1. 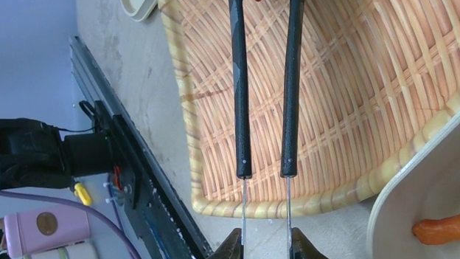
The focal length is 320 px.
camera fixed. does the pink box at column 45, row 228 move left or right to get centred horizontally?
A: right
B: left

A

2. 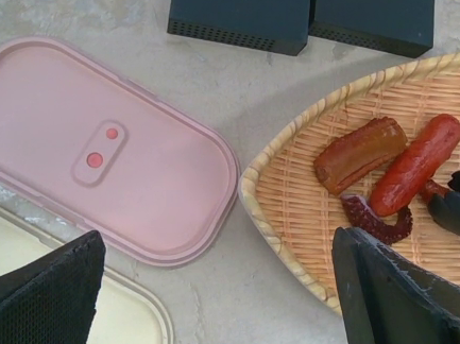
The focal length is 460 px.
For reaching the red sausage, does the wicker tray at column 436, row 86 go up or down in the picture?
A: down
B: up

A

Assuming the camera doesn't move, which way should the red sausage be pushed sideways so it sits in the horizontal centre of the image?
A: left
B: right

A

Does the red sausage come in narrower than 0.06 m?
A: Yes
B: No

A

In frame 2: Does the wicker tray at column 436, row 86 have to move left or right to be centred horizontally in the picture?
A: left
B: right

A

